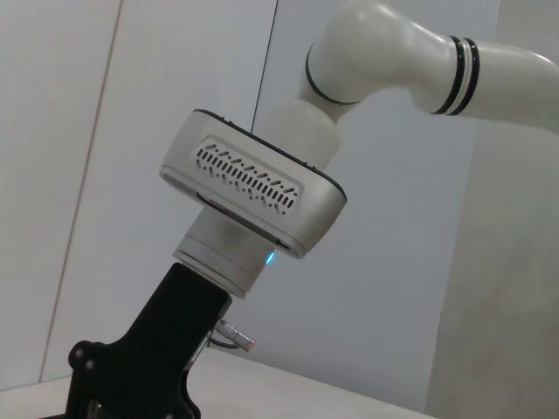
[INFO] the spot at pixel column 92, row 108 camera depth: 62.8 cm
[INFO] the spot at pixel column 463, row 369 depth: 144.5 cm
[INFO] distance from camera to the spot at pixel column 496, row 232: 146.3 cm
